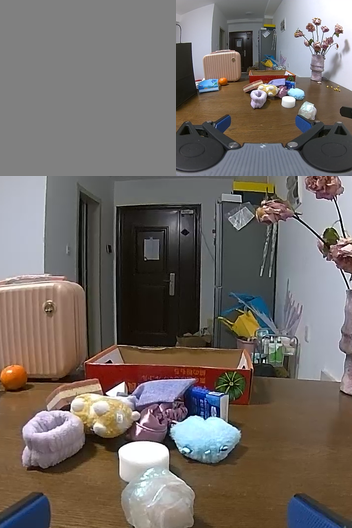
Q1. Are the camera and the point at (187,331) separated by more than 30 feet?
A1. Nope.

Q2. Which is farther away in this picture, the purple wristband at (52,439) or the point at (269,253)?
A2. The point at (269,253).

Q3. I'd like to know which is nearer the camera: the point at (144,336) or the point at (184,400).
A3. The point at (184,400).

